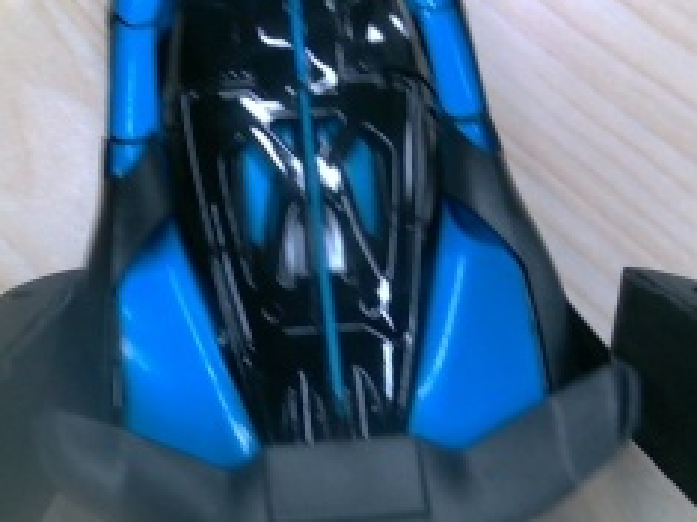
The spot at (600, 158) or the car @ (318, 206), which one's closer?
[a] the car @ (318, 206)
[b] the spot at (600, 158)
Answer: a
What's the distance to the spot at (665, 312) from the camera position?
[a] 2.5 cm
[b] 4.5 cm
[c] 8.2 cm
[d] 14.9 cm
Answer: c
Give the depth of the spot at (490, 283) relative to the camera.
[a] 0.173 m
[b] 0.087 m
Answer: b
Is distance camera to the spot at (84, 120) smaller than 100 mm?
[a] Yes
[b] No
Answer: b
